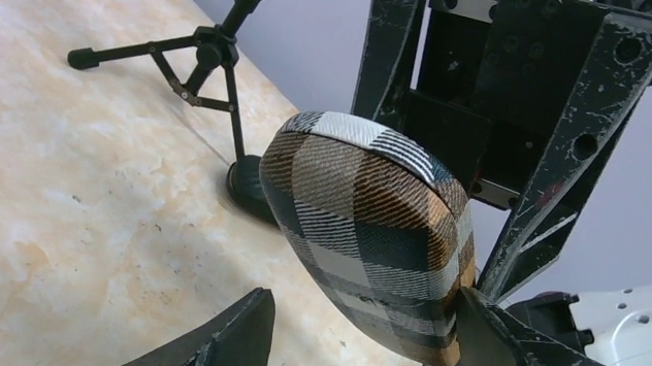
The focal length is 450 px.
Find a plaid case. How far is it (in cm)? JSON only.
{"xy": [368, 200], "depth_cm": 10.6}
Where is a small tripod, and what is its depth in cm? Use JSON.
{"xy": [214, 39], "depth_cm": 39.3}
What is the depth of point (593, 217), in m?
0.617
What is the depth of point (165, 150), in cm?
39.6
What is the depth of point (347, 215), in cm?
11.2
